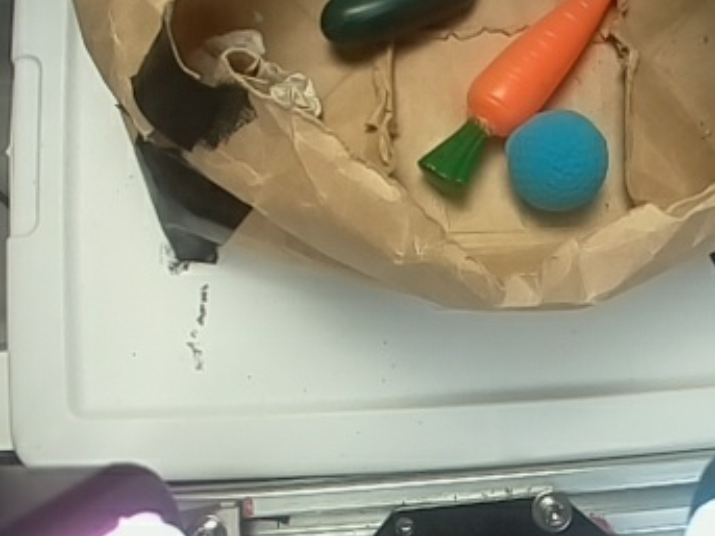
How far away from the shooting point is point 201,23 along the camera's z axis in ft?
1.00

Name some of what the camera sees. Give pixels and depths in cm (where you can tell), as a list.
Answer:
- orange carrot (540, 65): 27.9 cm
- blue ball (557, 159): 26.2 cm
- crumpled paper scrap (261, 74)
- white lid (465, 366): 29.1 cm

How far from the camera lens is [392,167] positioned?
29.0 cm

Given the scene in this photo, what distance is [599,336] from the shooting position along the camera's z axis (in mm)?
287

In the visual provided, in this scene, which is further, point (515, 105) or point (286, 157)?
point (515, 105)

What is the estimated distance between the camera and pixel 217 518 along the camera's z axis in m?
0.29

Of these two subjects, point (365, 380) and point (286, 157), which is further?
point (365, 380)

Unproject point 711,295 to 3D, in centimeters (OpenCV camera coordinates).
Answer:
(15.3, 1.2, 28.6)

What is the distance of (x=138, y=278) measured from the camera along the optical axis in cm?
30.4

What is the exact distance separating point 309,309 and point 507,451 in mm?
103

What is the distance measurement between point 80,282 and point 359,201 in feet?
0.60

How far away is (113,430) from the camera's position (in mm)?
299

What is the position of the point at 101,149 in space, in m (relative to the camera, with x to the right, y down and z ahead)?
(-0.114, -0.052, 0.310)

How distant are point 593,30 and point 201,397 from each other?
23.0cm

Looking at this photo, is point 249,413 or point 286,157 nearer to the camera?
point 286,157

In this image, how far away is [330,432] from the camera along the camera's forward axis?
0.959 ft

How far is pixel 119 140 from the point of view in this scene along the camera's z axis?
309 millimetres

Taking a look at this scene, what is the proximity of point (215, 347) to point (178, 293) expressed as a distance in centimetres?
2.9
